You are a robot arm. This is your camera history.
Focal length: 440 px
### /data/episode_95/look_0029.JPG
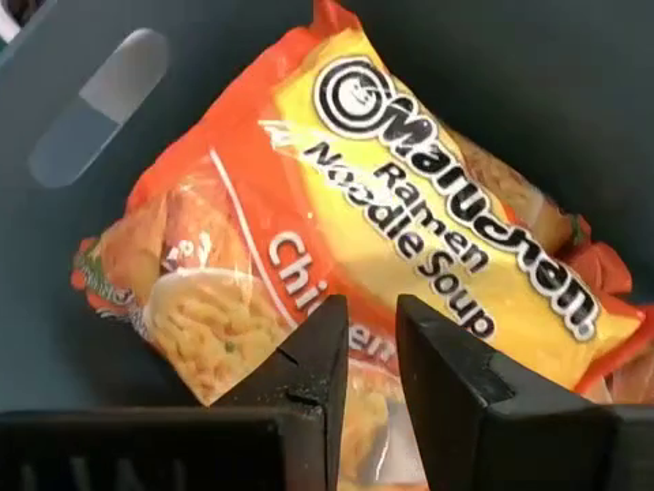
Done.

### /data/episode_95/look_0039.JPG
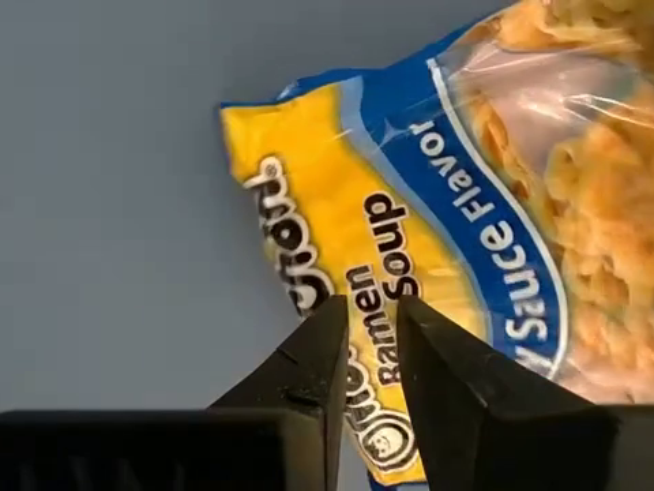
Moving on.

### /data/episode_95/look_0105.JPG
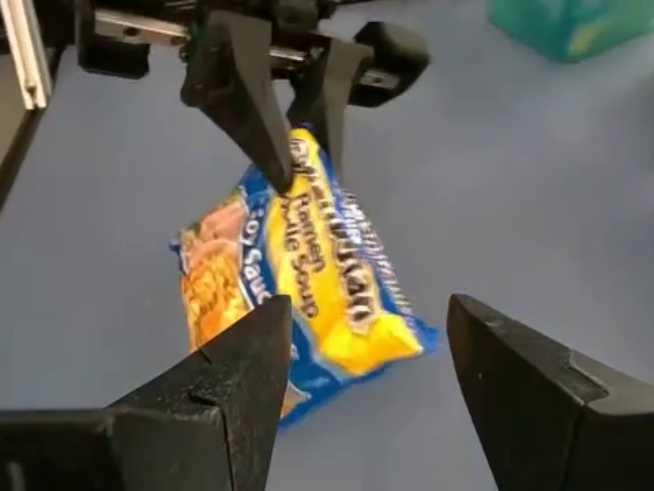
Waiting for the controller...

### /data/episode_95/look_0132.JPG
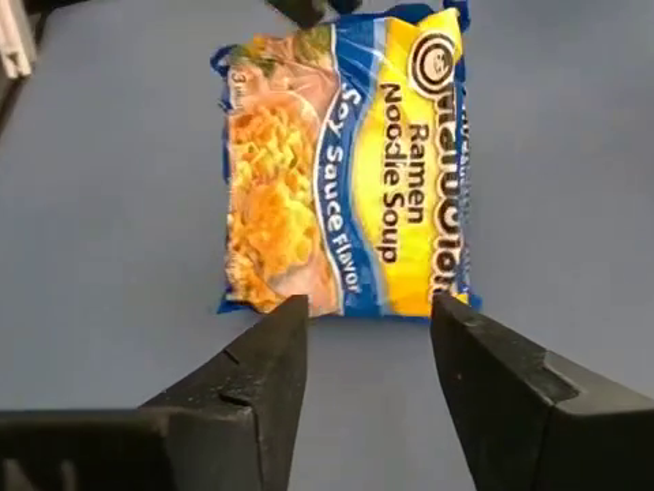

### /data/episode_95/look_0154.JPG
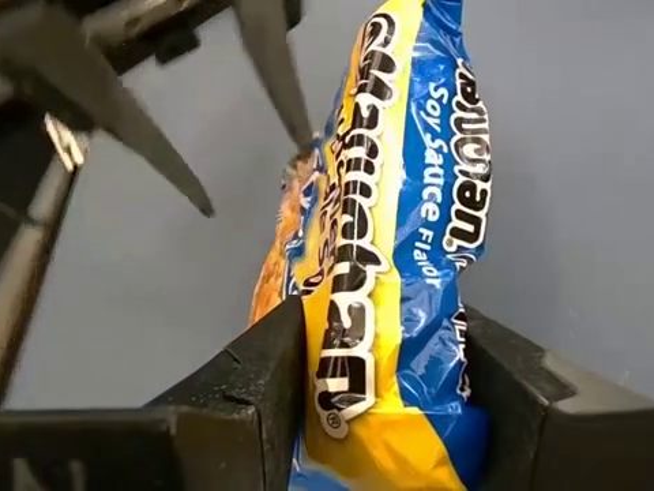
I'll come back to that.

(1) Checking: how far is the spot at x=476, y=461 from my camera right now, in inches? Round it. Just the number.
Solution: 3
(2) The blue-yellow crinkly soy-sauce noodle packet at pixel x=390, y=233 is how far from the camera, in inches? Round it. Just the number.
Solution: 3
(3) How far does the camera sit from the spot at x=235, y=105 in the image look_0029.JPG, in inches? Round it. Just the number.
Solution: 5
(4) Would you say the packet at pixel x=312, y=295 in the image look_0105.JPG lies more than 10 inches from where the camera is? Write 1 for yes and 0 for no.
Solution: 0
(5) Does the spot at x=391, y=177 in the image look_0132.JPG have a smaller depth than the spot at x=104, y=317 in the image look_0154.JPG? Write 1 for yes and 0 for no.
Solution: 1
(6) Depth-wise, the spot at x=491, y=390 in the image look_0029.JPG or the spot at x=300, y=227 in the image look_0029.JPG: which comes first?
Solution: spot at x=491, y=390 in the image look_0029.JPG
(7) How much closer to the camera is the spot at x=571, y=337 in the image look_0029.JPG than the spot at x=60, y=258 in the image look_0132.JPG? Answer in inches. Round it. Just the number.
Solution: 5
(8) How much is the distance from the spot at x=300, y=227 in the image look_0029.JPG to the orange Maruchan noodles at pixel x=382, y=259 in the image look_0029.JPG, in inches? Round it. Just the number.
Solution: 1
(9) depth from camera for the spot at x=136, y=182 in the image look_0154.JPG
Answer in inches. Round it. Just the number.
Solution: 12
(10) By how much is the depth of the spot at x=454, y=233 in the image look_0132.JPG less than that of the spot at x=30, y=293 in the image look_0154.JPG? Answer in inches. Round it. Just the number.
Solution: 6
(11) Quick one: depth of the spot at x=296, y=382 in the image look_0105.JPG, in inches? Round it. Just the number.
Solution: 6
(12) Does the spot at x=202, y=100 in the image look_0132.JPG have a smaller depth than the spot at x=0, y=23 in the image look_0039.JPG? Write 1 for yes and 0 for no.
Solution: 0
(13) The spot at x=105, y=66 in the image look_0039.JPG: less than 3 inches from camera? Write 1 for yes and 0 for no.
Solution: 0
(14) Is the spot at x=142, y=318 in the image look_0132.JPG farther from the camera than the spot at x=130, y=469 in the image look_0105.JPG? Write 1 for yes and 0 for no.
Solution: 1
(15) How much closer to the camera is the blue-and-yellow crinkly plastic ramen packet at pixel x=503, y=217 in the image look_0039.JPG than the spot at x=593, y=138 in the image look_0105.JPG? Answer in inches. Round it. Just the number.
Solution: 9
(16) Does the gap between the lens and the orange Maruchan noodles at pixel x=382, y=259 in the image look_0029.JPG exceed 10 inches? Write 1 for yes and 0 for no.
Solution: 0
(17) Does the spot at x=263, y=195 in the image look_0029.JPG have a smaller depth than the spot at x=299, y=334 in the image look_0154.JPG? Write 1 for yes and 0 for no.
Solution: 0
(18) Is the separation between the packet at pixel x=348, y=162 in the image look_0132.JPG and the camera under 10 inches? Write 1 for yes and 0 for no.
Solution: 1
